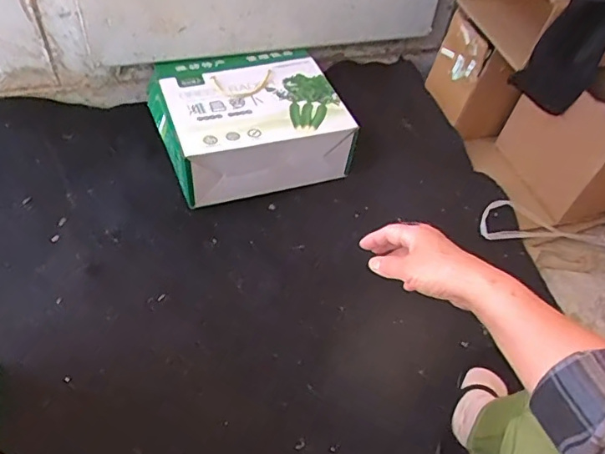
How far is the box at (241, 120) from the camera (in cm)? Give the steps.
Opposite edges: (162, 143), (345, 105)
True size ≈ 40.0 cm
Apparent size = √((345 - 162)² + (143 - 105)²) = 187 px
Focal length ≈ 520 px
Distance = focal length × true size / apparent size = 520 × 40.0 / 187 = 111.2 cm
